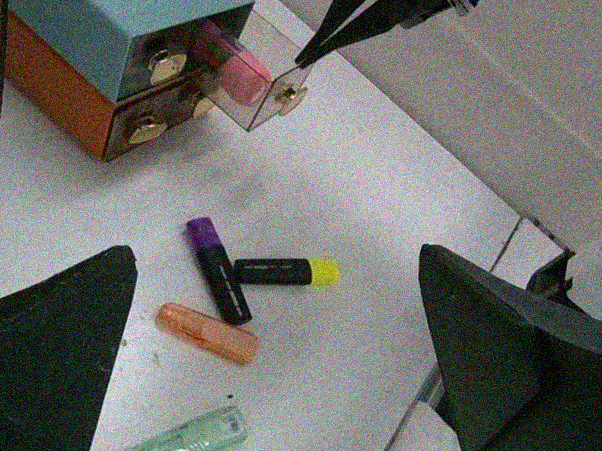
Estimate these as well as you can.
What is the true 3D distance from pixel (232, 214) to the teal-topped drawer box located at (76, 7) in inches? 9.0
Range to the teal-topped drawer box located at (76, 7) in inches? 14.4
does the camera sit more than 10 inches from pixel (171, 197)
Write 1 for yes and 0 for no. 1
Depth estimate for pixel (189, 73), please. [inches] 18.2
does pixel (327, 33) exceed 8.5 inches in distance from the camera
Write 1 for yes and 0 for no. 1
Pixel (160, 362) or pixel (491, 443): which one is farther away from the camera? pixel (160, 362)
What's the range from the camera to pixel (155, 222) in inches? 17.7
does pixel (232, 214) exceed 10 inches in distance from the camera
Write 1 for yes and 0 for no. 1
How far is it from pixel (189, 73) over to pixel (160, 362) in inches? 10.4
